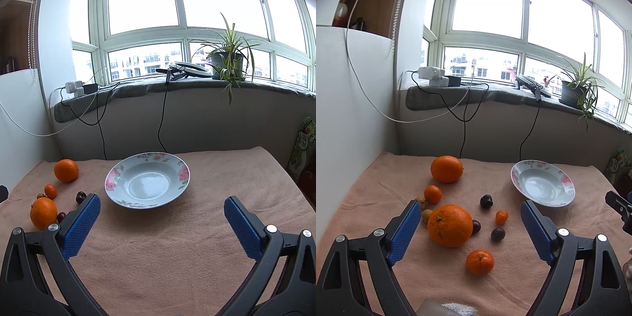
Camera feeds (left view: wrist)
(1) Of the empty floral plate at column 183, row 173 and pixel column 213, row 222, which sits deeper in the scene?
Solution: the empty floral plate at column 183, row 173
(2) what is distance of pixel column 195, row 163 to the camera
Solution: 37.4 centimetres
(3) camera to pixel column 167, row 146 distance pls
Solution: 56.4 centimetres
(4) Estimate how far from the lens pixel column 277, row 77 is.
Solution: 99.3 centimetres
(5) I need to know if pixel column 123, row 168 is closer than 20 centimetres to the camera.
Solution: no
(6) Does the camera see pixel column 66, row 192 from a shorter distance than pixel column 103, row 62?
Solution: yes
